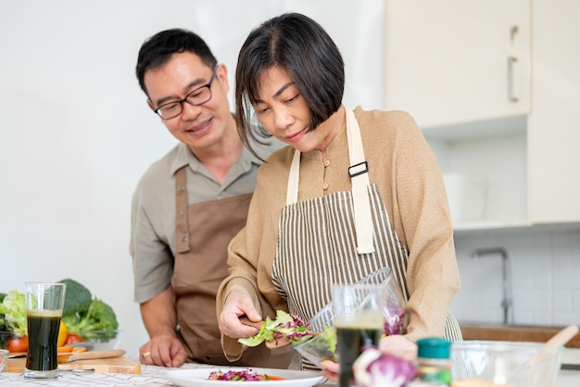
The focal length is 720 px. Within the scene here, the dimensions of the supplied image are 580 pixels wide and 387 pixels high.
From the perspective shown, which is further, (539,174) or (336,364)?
(539,174)

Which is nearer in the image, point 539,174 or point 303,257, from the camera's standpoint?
point 303,257

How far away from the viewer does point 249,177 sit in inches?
84.0

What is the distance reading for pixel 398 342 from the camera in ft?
3.30

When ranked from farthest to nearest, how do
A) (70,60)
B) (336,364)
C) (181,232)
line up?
(70,60) → (181,232) → (336,364)

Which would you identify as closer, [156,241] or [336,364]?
[336,364]

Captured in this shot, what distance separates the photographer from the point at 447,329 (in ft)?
4.74

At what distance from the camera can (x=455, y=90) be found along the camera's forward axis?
3377 mm

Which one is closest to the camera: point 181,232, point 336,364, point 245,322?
point 336,364

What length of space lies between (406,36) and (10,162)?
206cm

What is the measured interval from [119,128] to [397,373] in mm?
2141

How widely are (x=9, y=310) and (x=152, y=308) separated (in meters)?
0.46

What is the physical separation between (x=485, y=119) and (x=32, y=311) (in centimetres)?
242

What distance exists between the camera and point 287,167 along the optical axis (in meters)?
1.68

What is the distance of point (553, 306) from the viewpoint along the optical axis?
3318 millimetres

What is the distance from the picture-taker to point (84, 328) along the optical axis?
2.03 m

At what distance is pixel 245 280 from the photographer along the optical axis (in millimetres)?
1627

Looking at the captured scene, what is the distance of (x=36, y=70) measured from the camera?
242cm

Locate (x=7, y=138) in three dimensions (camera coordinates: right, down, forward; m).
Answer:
(-0.91, -0.18, 2.33)

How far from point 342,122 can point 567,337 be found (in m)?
0.82

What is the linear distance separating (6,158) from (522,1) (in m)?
2.25

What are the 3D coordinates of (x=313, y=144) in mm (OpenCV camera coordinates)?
(50, -104, 1526)

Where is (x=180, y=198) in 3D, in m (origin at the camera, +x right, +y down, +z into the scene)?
(-0.32, 0.01, 2.13)
